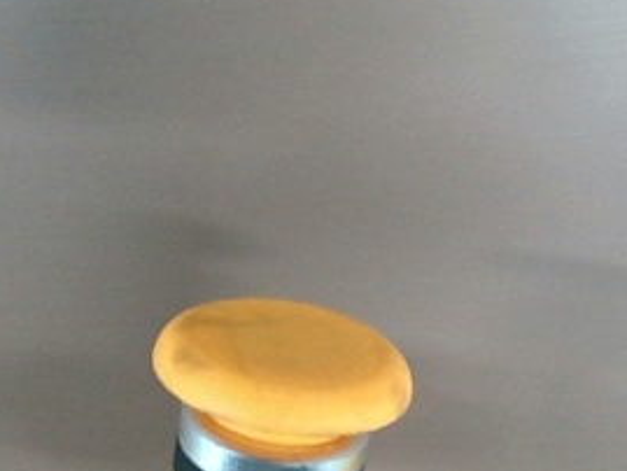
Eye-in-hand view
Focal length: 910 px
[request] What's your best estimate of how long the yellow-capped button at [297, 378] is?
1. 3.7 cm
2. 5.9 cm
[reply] 1. 3.7 cm
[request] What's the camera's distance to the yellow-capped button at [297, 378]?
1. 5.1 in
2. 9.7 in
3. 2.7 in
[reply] 1. 5.1 in
